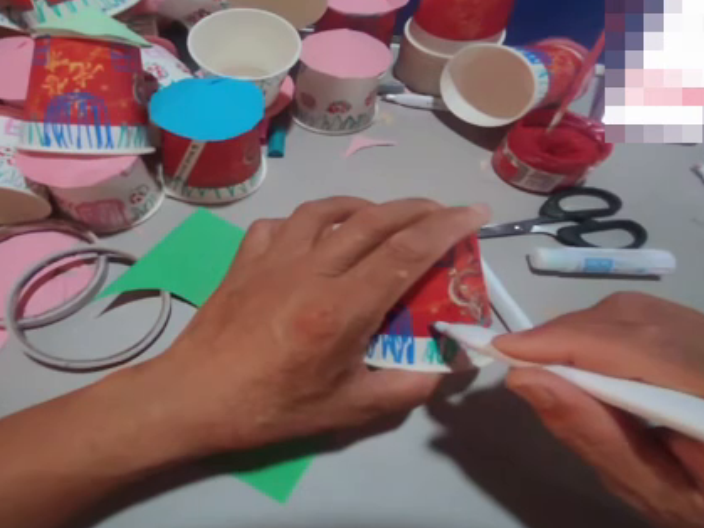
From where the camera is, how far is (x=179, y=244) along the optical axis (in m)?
0.309

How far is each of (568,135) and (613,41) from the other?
108mm

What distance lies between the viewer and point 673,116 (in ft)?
1.228

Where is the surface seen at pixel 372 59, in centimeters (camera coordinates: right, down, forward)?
(1.4, -17.8, 33.2)

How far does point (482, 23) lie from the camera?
33.7 cm

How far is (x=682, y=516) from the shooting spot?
190mm

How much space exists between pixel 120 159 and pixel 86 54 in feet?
0.237

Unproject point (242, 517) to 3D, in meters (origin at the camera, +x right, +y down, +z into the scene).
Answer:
(-0.051, 0.147, 0.265)

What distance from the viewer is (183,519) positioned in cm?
26.1

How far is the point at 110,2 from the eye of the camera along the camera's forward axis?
10.36 inches

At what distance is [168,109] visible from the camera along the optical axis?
0.889 ft

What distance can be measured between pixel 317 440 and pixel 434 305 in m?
0.114

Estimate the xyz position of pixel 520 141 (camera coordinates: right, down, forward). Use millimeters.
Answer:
(111, -109, 358)

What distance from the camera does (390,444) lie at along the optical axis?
0.289 meters

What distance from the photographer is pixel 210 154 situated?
0.957 feet
